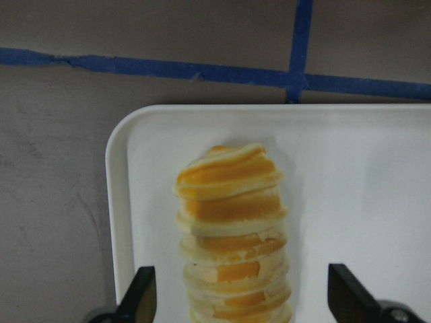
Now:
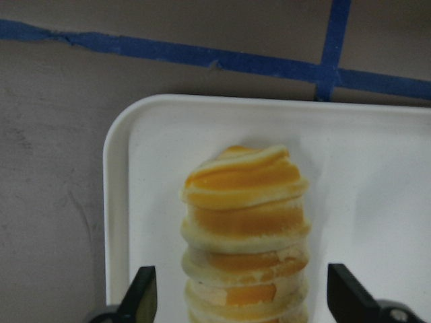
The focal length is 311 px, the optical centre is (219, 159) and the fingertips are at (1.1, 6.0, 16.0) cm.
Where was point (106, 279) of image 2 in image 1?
[114, 268]
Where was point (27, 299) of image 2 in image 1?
[45, 291]
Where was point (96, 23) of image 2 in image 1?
[93, 48]
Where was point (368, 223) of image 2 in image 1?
[341, 208]
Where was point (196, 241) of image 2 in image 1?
[189, 228]
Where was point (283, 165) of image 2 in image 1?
[259, 159]
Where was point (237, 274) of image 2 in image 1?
[225, 254]
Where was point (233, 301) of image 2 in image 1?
[223, 277]
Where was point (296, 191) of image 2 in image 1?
[272, 181]
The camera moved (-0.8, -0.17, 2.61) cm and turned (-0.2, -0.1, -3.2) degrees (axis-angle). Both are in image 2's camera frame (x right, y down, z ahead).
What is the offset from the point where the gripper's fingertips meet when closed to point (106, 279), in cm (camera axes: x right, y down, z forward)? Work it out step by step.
Same point in image 1: (114, 268)
Lens distortion: small
With the camera's turn undone = (114, 268) rotated by (0.2, 0.1, 3.2) degrees = (109, 261)
Disparity in y = 261 − 279 = -18 px
Pixels from centre = 261 − 159 = 102 px
Depth = (focal length × move down − pixels from centre × move ahead) ÷ disparity = (311 × (-0.17) − 102 × 2.61) ÷ (-18) = (-52.87 − 266.22) ÷ (-18) = -319.09 ÷ (-18) = 17.7 cm
Right of the camera = (x − centre x) × depth ÷ focal length = (106 − 219) × 17.7 ÷ 311 = -6.4 cm
Down from the camera = (y − centre y) × depth ÷ focal length = (279 − 159) × 17.7 ÷ 311 = 6.8 cm
Offset = (right, down, depth) − fingertips = (-6.4, 6.8, 17.7) − (1.1, 6.0, 16.0) = (-7.5, 0.8, 1.7) cm
Between the fingers? no
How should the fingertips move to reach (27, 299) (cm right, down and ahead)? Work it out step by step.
Same point in image 1: (45, 291)
Lens distortion: small
With the camera's turn undone = (45, 291) rotated by (0.2, 0.1, 3.2) degrees = (39, 280)
Disparity in y = 280 − 299 = -19 px
Pixels from centre = 280 − 159 = 121 px
Depth = (focal length × move down − pixels from centre × move ahead) ÷ disparity = (311 × (-0.17) − 121 × 2.61) ÷ (-19) = (-52.87 − 315.81) ÷ (-19) = -368.68 ÷ (-19) = 19.4 cm
Right of the camera = (x − centre x) × depth ÷ focal length = (27 − 219) × 19.4 ÷ 311 = -12.0 cm
Down from the camera = (y − centre y) × depth ÷ focal length = (299 − 159) × 19.4 ÷ 311 = 8.7 cm
Offset = (right, down, depth) − fingertips = (-12.0, 8.7, 19.4) − (1.1, 6.0, 16.0) = (-13.1, 2.7, 3.4) cm
Between the fingers? no
